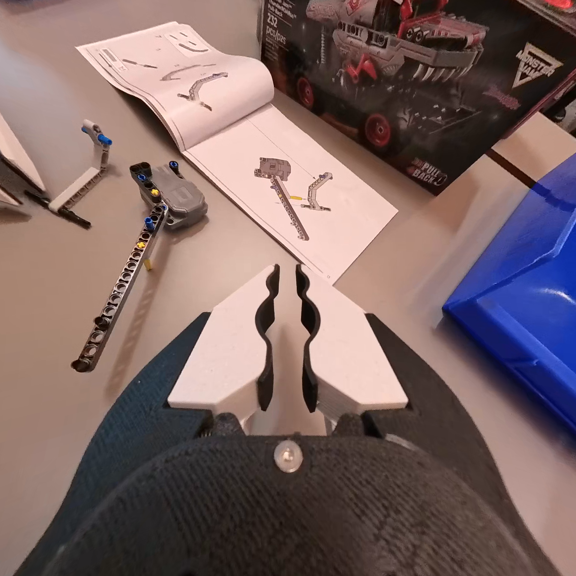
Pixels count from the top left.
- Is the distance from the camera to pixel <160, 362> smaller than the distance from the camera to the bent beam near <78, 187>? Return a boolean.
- True
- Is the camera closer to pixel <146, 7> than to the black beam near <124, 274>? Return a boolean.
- False
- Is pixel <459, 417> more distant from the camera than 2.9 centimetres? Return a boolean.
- True
